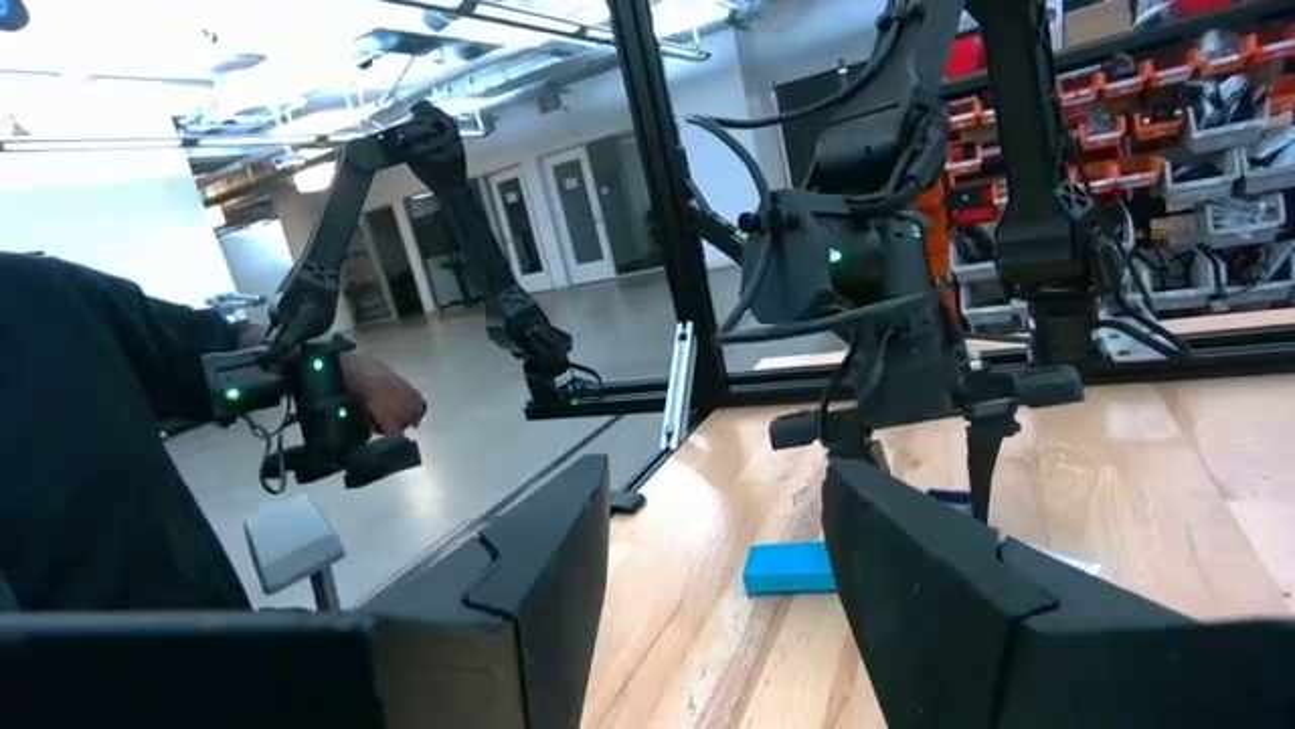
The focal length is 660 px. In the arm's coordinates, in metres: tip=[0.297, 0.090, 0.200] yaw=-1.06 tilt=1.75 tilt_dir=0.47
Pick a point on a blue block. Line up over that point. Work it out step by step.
Blue block: at (790, 568)
Where the gripper would land: below the image
Error right in the image ≈ 0.042 m
Error up in the image ≈ 0.269 m
Image right, in the arm's axes = (cos(yaw), sin(yaw)) = (cos(-1.06), sin(-1.06)) = (0.489, -0.872)
Image up, in the arm's axes = (-sin(yaw), cos(yaw)) = (0.872, 0.489)
Move = error right × image right + error up × image up = 0.042 × (0.489, -0.872) + 0.269 × (0.872, 0.489) = (0.255, 0.095) m
Target = tip + move = (0.297, 0.090) + (0.255, 0.095) = (0.552, 0.185) m
Distance to move = √(0.255² + 0.095²) = 0.272 m
Lined up before the move (within 0.02 m)? 0.272 ≥ 0.02, so no
